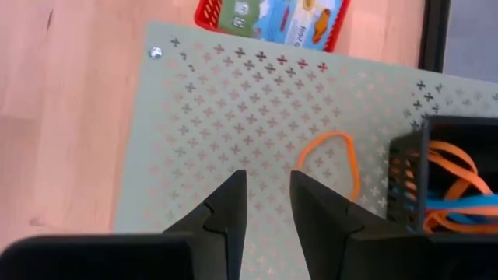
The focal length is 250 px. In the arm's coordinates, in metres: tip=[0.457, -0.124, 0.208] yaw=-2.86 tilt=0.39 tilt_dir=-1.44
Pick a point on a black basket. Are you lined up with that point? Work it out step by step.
Black basket: pixel (471, 132)
Where the gripper would land: (255, 166)
Gap right in the image ≈ 0.131 m
Gap up in the image ≈ 0.025 m
Image right, in the arm's axes = (cos(yaw), sin(yaw)) = (cos(-2.86), sin(-2.86)) = (-0.961, -0.278)
Image up, in the arm's axes = (-sin(yaw), cos(yaw)) = (0.278, -0.961)
Move = gap right × image right + gap up × image up = 0.131 × (-0.961, -0.278) + 0.025 × (0.278, -0.961) = (-0.119, -0.060) m
New position = tip + move = (0.457, -0.124) + (-0.119, -0.060) = (0.338, -0.184) m
Distance to move = √((-0.119)² + (-0.060)²) = 0.133 m
Lined up (within 0.02 m)? 0.133 ≥ 0.02, so no
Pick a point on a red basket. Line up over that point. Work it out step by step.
Red basket: pixel (203, 14)
Where the gripper would land: (255, 166)
Gap right in the image ≈ -0.049 m
Gap up in the image ≈ 0.157 m
Image right, in the arm's axes = (cos(yaw), sin(yaw)) = (cos(-2.86), sin(-2.86)) = (-0.961, -0.278)
Image up, in the arm's axes = (-sin(yaw), cos(yaw)) = (0.278, -0.961)
Move = gap right × image right + gap up × image up = -0.049 × (-0.961, -0.278) + 0.157 × (0.278, -0.961) = (0.091, -0.137) m
New position = tip + move = (0.457, -0.124) + (0.091, -0.137) = (0.548, -0.261) m
Distance to move = √(0.091² + (-0.137)²) = 0.164 m
Lined up to begin with (within 0.02 m)? 0.164 ≥ 0.02, so no
